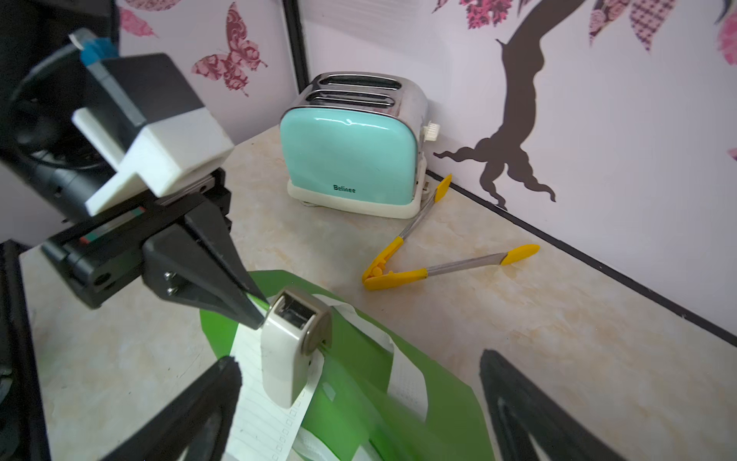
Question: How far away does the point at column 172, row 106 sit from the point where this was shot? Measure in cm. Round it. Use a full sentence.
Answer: In this image, the depth of the point at column 172, row 106 is roughly 11 cm.

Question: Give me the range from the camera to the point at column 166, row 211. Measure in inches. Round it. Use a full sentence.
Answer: The point at column 166, row 211 is at a depth of 6 in.

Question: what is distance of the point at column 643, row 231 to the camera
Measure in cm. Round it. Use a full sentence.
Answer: The point at column 643, row 231 lies at roughly 42 cm from the camera.

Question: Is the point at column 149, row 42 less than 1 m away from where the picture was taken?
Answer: Yes

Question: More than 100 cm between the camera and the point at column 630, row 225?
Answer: No

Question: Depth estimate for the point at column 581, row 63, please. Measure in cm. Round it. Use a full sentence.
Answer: In camera coordinates, the point at column 581, row 63 has a depth of 37 cm.

